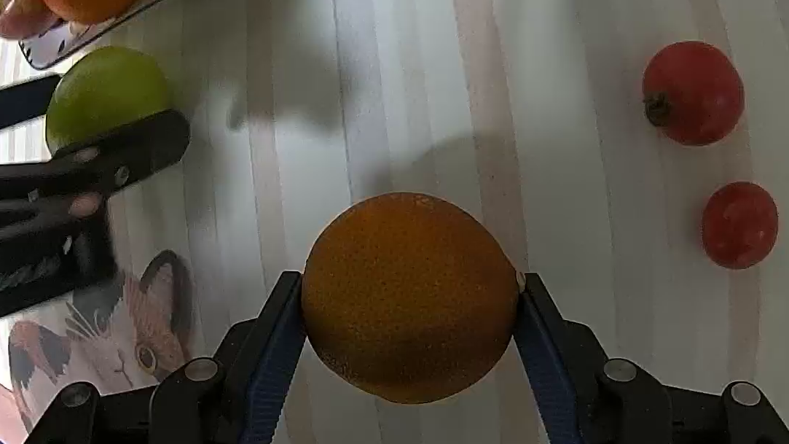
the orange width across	2.0 in
